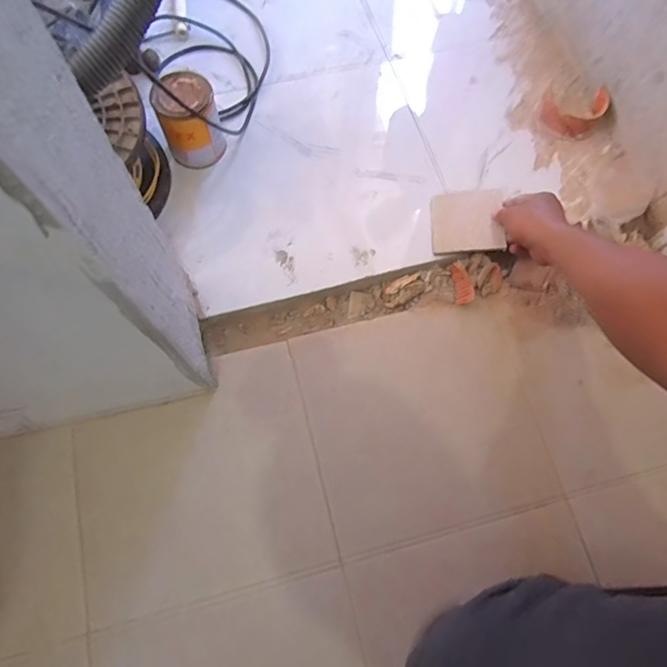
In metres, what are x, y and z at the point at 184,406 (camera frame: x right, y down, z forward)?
(-0.197, 0.097, 0.603)

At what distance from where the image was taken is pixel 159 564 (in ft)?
1.86

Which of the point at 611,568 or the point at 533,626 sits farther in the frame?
the point at 611,568

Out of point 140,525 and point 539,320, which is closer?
point 140,525

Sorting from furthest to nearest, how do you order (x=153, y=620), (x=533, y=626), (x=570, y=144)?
(x=570, y=144) > (x=153, y=620) > (x=533, y=626)

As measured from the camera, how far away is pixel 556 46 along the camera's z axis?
32.75 inches

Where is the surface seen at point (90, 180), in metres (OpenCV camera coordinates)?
(-0.162, -0.102, 0.304)

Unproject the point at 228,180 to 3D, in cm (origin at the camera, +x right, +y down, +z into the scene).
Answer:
(-16.2, -23.6, 70.6)

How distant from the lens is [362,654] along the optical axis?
0.54m

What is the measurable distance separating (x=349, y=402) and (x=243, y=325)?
0.19m

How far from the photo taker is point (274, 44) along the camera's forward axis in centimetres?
80.6

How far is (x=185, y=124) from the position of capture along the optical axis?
2.051 ft

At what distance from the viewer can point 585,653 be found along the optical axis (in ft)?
0.73

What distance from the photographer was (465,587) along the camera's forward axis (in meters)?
0.57

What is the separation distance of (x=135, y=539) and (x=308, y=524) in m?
0.22

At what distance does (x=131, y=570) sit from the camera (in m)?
0.56

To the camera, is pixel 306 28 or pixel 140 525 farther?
pixel 306 28

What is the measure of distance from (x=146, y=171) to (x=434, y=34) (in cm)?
57.5

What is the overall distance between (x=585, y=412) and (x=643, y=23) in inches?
22.42

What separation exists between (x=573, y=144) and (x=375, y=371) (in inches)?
20.09

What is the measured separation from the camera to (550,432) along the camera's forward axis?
2.048ft

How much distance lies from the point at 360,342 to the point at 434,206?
0.23 m

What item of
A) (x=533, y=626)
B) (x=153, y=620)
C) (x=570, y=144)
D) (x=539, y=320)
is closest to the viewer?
(x=533, y=626)
